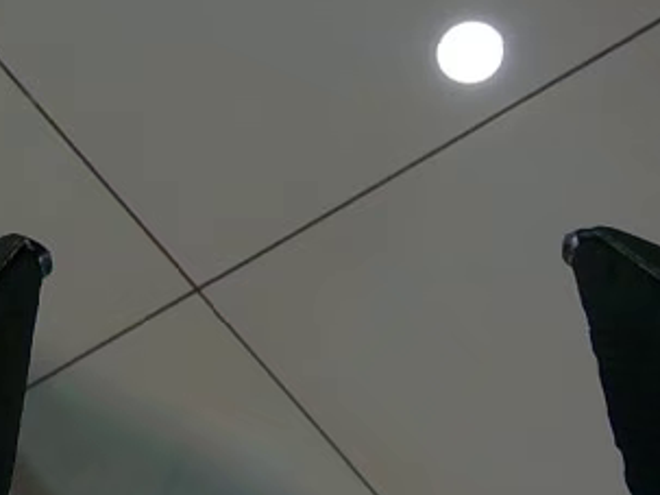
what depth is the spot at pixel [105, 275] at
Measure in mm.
Around 775 mm.

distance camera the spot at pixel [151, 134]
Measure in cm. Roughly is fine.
Around 70 cm.

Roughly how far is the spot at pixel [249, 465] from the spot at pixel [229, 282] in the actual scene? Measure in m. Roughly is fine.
Around 0.21 m.

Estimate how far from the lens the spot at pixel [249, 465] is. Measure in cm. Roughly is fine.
Around 86 cm.

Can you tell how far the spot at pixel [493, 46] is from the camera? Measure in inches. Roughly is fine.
Around 25 in.

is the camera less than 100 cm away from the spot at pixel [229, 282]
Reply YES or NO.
YES.

